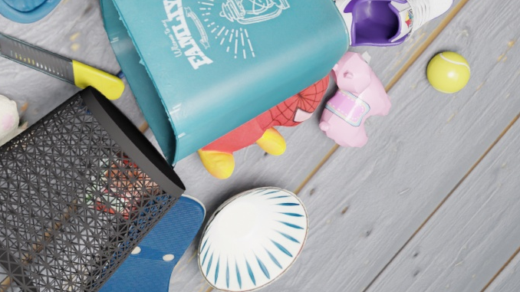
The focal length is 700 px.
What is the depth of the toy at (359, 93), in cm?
100.5
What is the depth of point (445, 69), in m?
1.06
